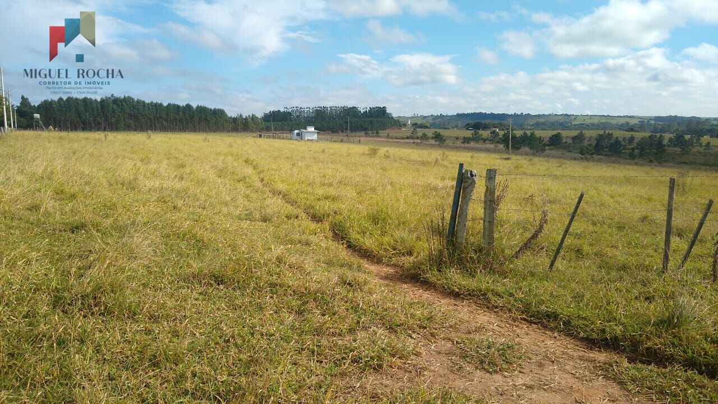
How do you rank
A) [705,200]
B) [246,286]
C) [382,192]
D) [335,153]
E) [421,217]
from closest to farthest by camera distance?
[246,286]
[421,217]
[382,192]
[705,200]
[335,153]

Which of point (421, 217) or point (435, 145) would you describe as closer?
point (421, 217)

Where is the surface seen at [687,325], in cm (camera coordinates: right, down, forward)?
(332, 124, 390)

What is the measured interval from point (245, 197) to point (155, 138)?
3011 centimetres

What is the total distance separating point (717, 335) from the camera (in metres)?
3.83

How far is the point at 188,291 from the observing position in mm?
4340

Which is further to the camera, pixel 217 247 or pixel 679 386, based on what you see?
pixel 217 247

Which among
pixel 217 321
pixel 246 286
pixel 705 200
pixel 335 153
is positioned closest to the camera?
pixel 217 321

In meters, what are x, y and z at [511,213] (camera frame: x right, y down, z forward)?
(3.86, 0.29, 9.78)

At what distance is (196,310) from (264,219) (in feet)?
13.3

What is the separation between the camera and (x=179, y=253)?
212 inches

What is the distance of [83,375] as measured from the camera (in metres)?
2.96

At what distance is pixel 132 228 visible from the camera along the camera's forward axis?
5.75 metres

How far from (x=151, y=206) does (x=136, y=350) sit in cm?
443

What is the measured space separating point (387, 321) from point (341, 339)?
609mm

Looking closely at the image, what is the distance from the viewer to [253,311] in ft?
13.5

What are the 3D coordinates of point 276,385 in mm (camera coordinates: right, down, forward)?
(-652, 1443, 3049)

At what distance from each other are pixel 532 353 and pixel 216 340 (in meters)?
3.03

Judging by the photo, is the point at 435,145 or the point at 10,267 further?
the point at 435,145

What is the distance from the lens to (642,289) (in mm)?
4910

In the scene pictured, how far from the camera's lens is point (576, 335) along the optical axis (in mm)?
4133

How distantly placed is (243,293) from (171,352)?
1.26 m

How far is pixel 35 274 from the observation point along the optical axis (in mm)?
4113
